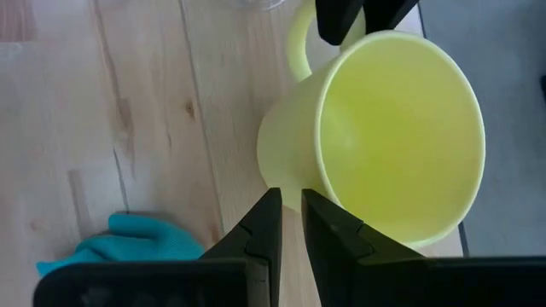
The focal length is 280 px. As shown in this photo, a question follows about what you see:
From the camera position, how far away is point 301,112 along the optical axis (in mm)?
114

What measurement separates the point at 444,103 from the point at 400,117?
0.022 metres

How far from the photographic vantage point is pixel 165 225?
0.877ft

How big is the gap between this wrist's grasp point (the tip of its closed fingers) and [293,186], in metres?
0.021

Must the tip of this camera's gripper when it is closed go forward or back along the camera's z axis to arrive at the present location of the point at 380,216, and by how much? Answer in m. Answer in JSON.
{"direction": "forward", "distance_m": 0.031}

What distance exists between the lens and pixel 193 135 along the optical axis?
12.24 inches

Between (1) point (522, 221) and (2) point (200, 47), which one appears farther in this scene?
(1) point (522, 221)

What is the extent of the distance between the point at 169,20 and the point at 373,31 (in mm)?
264

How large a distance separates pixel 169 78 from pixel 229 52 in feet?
0.503

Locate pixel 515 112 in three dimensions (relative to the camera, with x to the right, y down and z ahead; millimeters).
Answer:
(1581, -260, 1775)

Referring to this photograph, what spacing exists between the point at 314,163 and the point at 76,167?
0.268 meters

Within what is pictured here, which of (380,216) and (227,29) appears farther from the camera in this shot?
(227,29)

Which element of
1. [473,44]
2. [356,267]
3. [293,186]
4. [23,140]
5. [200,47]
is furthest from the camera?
[473,44]

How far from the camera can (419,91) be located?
13.4cm

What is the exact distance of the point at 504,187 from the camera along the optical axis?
5.566ft

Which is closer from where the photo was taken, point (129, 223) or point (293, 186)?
point (293, 186)

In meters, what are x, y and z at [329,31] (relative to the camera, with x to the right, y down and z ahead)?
(0.023, -0.047, 0.108)

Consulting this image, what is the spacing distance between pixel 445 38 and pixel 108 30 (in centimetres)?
188.0

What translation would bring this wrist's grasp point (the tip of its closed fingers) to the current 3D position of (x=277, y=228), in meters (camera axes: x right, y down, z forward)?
(-0.009, 0.002, -0.035)

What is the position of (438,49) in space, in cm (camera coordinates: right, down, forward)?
(7.0, -4.3, 11.5)

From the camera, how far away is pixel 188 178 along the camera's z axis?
306mm

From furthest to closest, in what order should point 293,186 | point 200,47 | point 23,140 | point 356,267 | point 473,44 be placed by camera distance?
1. point 473,44
2. point 23,140
3. point 200,47
4. point 293,186
5. point 356,267

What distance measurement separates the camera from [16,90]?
0.848 feet

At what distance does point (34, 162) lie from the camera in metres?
0.260

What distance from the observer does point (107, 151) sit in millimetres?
281

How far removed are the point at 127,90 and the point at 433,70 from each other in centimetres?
28.1

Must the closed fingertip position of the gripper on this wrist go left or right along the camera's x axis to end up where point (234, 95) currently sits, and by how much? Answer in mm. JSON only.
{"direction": "left", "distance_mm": 35}
